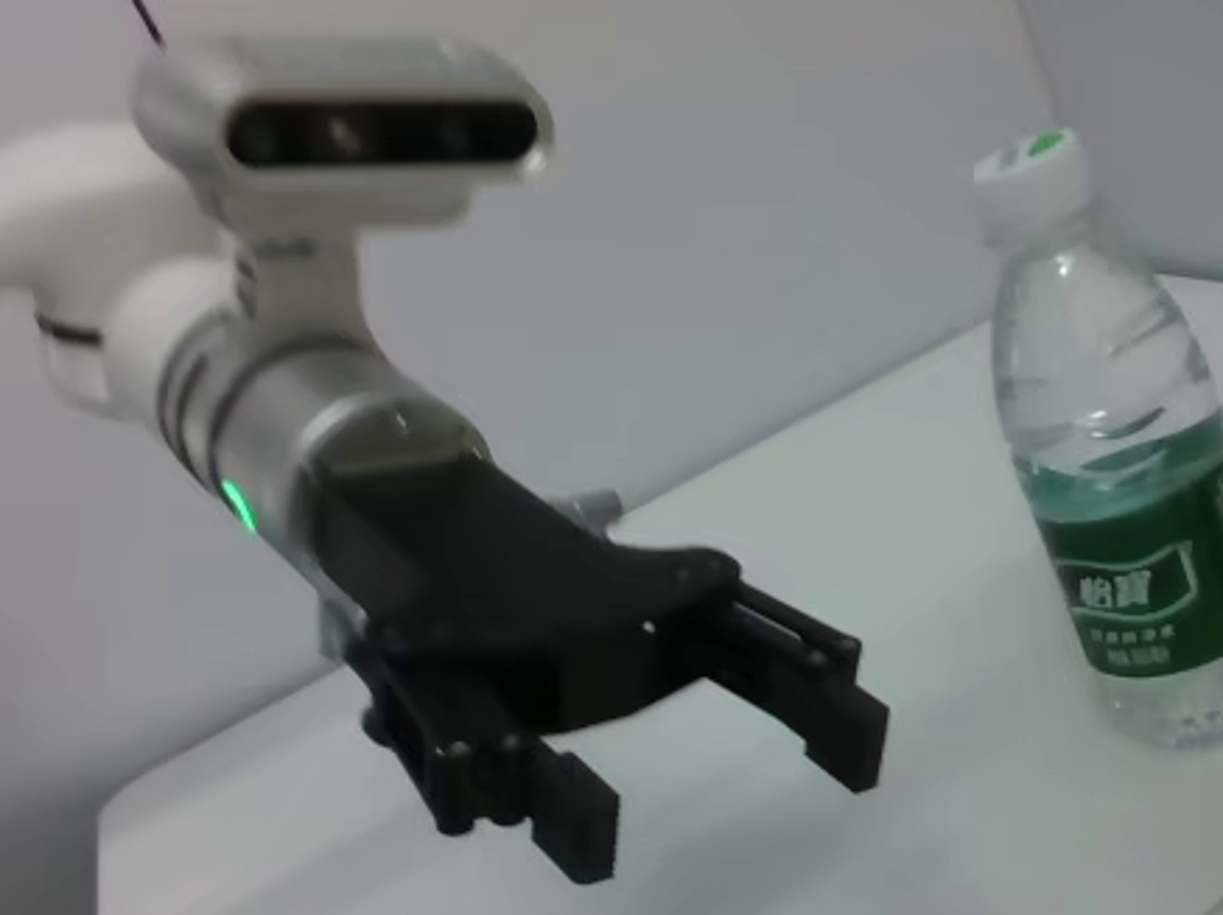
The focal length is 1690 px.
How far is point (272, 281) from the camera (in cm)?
41.7
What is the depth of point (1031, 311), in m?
0.45
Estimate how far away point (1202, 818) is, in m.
0.47
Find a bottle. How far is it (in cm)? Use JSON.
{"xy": [1115, 429], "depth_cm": 45.5}
